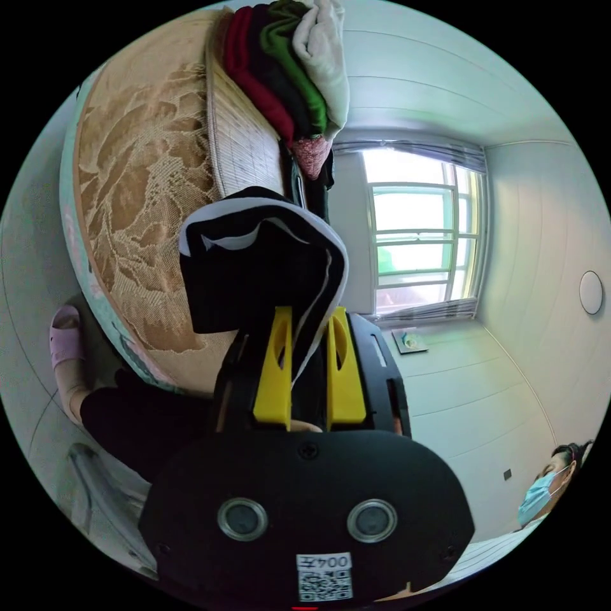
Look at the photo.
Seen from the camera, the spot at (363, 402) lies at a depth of 6.7 centimeters.
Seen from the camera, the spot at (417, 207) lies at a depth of 221.2 centimeters.
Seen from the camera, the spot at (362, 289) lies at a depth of 290.9 centimeters.
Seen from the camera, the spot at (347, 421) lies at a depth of 6.2 centimeters.
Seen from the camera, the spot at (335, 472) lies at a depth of 4.0 centimeters.
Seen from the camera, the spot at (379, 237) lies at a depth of 254.2 centimeters.
